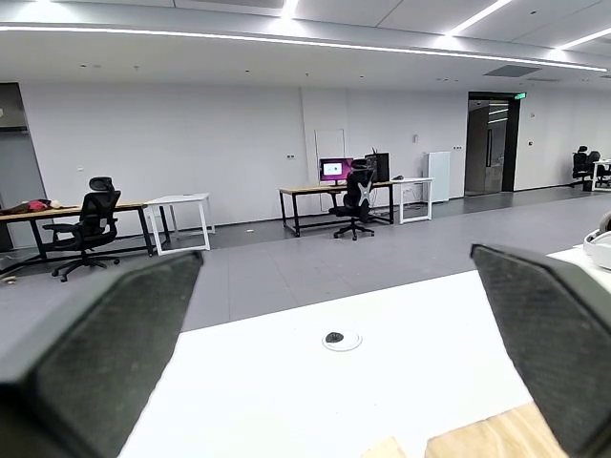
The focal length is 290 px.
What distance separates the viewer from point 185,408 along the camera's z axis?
31.9cm

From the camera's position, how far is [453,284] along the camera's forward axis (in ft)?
2.005

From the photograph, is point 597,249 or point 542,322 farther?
point 597,249

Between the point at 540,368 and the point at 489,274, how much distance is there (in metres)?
0.027

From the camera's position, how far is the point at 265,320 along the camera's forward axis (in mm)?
500

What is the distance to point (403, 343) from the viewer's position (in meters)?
0.420

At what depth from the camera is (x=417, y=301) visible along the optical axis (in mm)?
548

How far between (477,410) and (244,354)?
0.293m

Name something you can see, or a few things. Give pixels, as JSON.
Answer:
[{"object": "lit monitor", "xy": [335, 168]}, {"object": "white wall", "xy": [239, 133]}]

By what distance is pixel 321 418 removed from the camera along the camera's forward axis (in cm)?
29.8

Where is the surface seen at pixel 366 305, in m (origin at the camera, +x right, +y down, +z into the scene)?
(0.080, 0.116, 0.533)

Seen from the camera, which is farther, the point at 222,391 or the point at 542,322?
the point at 222,391

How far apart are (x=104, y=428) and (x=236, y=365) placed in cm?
36.4

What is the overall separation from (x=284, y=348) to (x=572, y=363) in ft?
1.308

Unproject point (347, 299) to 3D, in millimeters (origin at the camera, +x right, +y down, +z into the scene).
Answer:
(49, 109, 561)

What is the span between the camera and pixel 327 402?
320mm

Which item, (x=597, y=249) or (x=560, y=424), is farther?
(x=597, y=249)

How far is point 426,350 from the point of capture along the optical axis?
15.87 inches
